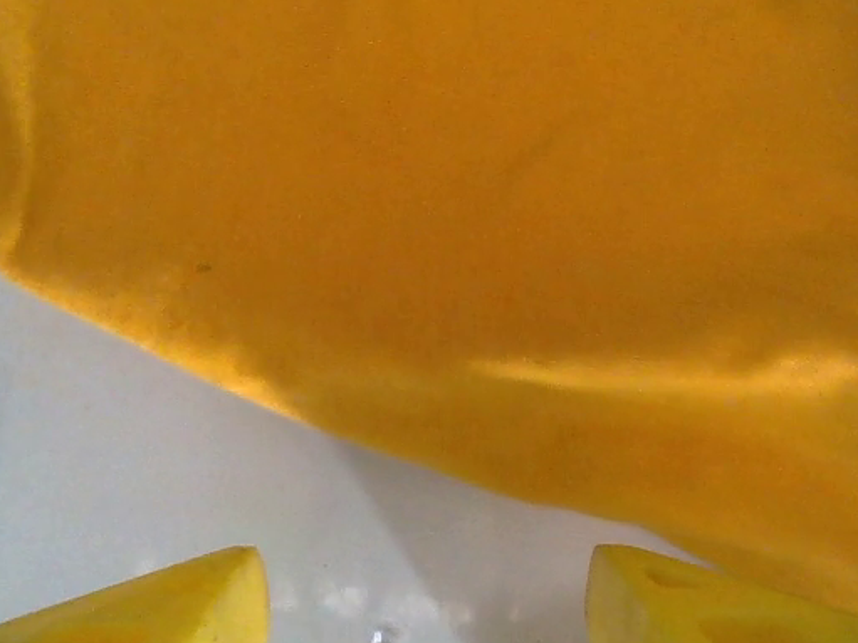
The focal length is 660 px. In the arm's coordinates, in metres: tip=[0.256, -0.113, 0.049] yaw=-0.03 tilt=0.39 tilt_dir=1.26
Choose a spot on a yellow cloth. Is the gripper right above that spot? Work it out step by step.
Yellow cloth: pixel (570, 219)
Where the gripper would land: (405, 501)
Error right in the image: about 0.031 m
Error up in the image: about 0.054 m
Image right, in the arm's axes = (cos(yaw), sin(yaw)) = (cos(-0.03), sin(-0.03)) = (1.000, -0.030)
Image up, in the arm's axes = (-sin(yaw), cos(yaw)) = (0.030, 1.000)
Move = error right * image right + error up * image up = 0.031 * (1.000, -0.030) + 0.054 * (0.030, 1.000) = (0.033, 0.053) m
Goal = tip + move = (0.256, -0.113) + (0.033, 0.053) = (0.289, -0.060) m
Length of the move = sqrt(0.033^2 + 0.053^2) = 0.062 m
Lined up (within 0.02 m)? 0.062 >= 0.02, so no
